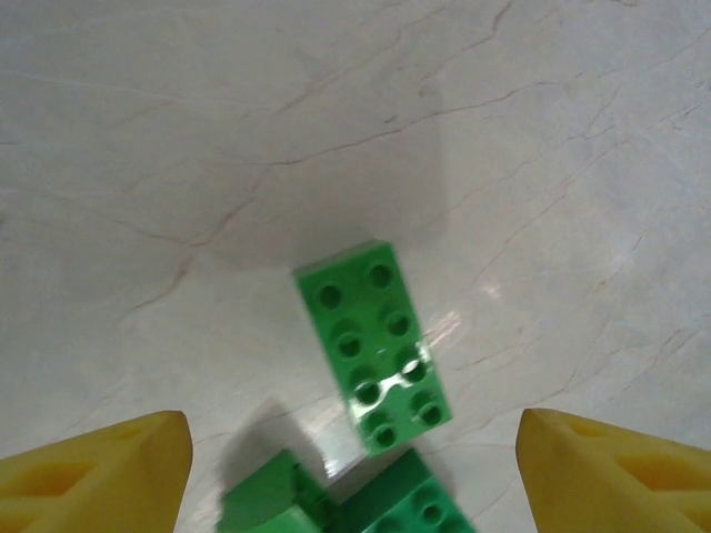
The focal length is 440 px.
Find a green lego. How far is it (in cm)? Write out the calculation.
Pixel: (353, 293)
Edges: (331, 364), (420, 328)
Span in pixels = sqrt((420 - 331)^2 + (364 - 328)^2) = 96 px
Actual span: about 3.1 cm
Depth = focal length * actual span / span in pixels = 440 * 3.1 / 96 = 14.2 cm
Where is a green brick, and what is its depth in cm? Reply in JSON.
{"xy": [280, 499], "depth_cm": 13.2}
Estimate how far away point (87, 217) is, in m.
0.133
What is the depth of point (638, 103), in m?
0.164
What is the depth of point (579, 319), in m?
0.171
